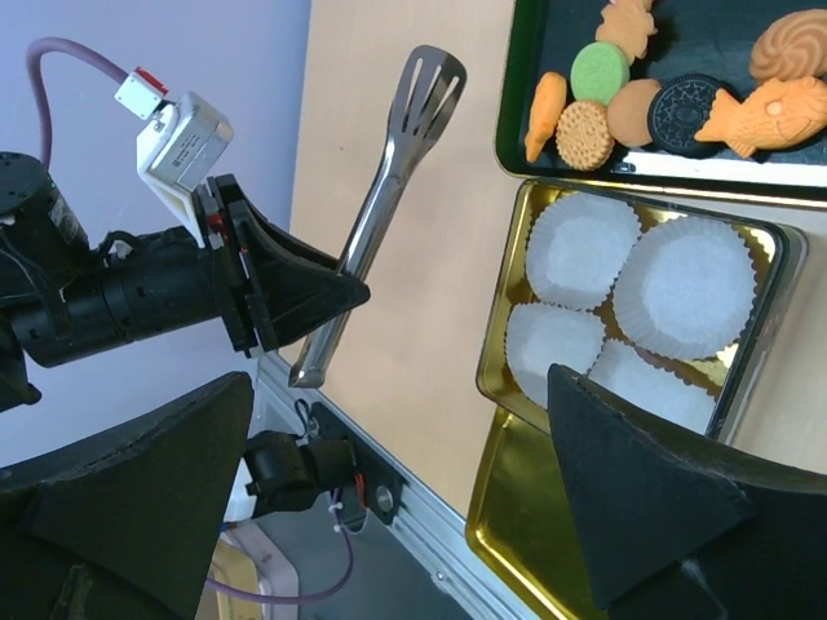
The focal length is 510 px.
Compared with the spot now at the image centre, does the tray @ 695,41 slip out of the picture earlier or later when the camera turns right? later
If this photo were flipped upside down, would the green cookie appear below the paper cup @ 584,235? yes
To get the green cookie out of the picture by the longest sideways route, do I slide it right or left? left
Would the green cookie survive a crop that discards everything to the right of the gripper? no
Would panning the wrist camera slightly right bring the paper cup nearer the image centre? yes
If you pan a magnifier downward starting at the photo's top edge, which of the paper cup or the green cookie does it pass over first? the green cookie
